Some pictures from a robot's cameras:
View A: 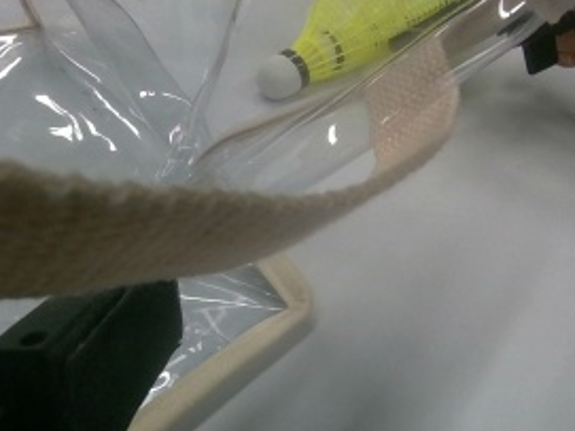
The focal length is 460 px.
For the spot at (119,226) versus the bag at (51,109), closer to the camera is the spot at (119,226).
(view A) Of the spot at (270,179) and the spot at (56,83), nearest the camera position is the spot at (270,179).
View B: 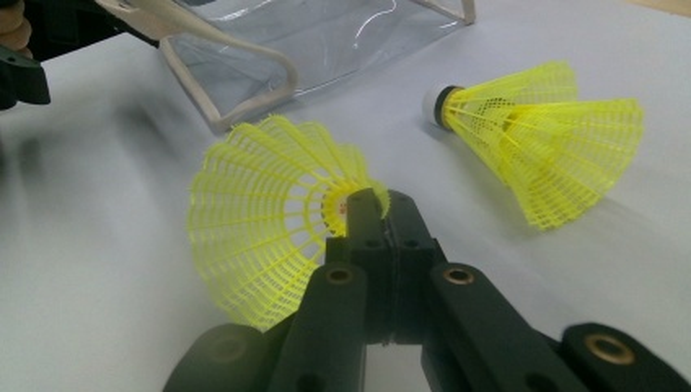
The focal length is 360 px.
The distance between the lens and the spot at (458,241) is 17.7 cm.
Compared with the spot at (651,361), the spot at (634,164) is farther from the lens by 14.0 cm.
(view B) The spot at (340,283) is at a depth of 7.1 cm.
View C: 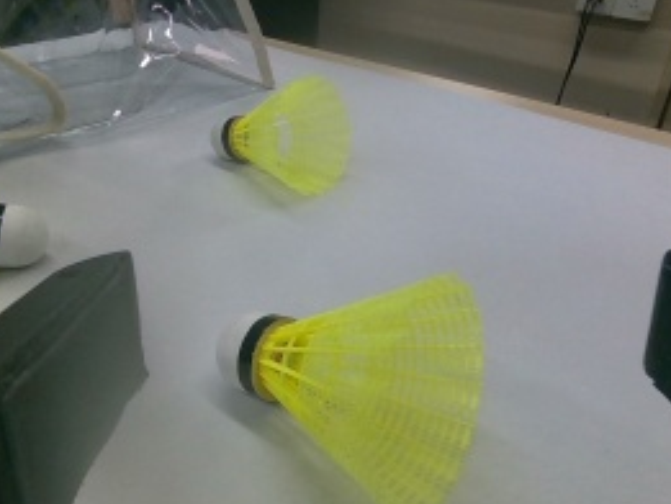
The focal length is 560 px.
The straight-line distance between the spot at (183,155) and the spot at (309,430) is 23.8 cm.
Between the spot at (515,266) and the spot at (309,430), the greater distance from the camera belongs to the spot at (515,266).
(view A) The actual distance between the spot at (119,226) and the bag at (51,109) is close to 22.6 cm.
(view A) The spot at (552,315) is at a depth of 18.1 cm.
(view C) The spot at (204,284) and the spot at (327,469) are 10.3 cm apart.
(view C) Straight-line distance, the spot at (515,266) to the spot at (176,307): 15.1 cm.
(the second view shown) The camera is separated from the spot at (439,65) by 27.9 cm.
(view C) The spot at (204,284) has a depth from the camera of 23.8 cm.
